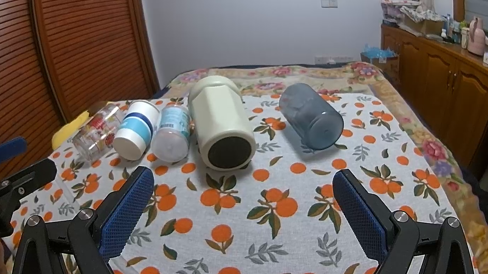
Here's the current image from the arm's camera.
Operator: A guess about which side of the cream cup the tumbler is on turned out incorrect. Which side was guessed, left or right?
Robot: left
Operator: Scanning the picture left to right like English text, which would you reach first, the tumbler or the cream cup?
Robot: the cream cup
